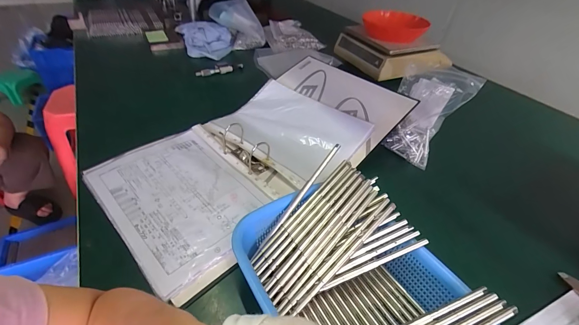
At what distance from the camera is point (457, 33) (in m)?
1.57

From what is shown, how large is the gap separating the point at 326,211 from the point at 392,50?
1.997ft

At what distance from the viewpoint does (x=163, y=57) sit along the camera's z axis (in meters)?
0.89

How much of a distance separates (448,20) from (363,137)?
1379 millimetres

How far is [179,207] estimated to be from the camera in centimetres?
46.3

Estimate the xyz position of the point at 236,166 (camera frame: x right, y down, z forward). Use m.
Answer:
(-0.103, 0.008, 0.549)

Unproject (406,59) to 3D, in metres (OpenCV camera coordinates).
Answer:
(0.334, -0.296, 0.819)

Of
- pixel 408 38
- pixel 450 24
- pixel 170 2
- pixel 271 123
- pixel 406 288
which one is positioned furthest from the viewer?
pixel 450 24

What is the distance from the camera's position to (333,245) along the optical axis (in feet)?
1.25

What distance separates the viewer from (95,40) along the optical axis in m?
0.91

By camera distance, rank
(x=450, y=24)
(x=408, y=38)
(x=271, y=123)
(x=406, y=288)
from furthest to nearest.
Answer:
(x=450, y=24) > (x=408, y=38) > (x=271, y=123) > (x=406, y=288)

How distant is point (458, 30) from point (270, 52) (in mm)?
1236

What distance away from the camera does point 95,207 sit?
0.45 meters

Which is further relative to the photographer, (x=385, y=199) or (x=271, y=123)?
(x=271, y=123)

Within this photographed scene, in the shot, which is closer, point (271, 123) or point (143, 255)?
point (143, 255)

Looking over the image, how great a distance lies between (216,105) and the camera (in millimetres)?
959

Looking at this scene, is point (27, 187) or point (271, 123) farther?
point (27, 187)

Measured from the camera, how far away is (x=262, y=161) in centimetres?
55.4

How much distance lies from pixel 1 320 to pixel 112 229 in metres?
0.23

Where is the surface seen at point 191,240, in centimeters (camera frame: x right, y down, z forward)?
(-14.2, 11.3, 41.6)

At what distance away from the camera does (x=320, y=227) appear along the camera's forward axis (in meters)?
0.39

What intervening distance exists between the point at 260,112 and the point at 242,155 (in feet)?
0.51

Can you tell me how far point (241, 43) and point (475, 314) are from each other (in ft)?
3.09
